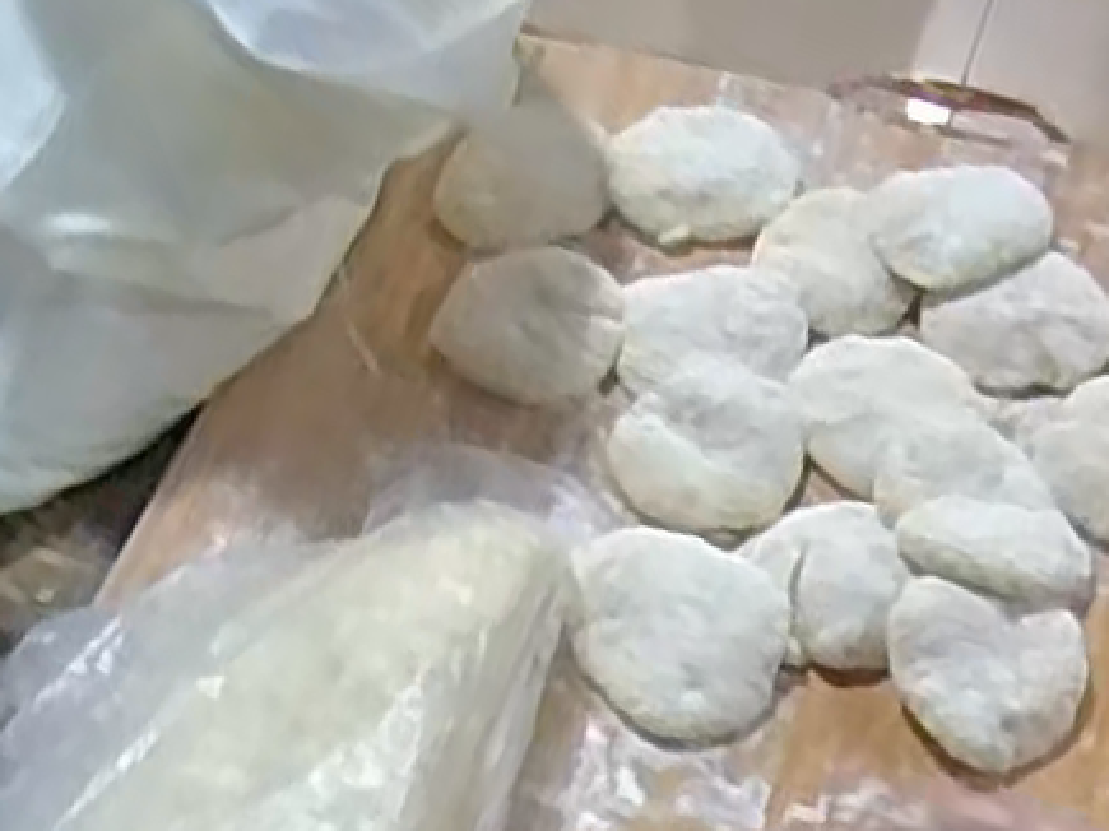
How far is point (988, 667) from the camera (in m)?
0.524
